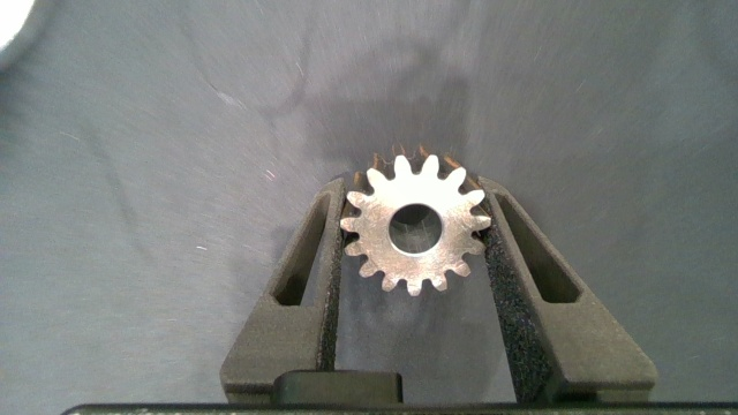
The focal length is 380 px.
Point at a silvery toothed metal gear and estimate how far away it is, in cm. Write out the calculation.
Pixel: (416, 224)
Endpoints: (402, 279), (432, 154)
Span in pixels = sqrt((432 - 402)**2 + (279 - 154)**2) = 129 px
Physical span ~ 3.6 cm
Distance from the camera = focal length * physical span / span in pixels = 380 * 3.6 / 129 = 10.6 cm
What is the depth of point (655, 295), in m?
0.146
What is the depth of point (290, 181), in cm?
14.2
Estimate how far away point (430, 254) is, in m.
0.106
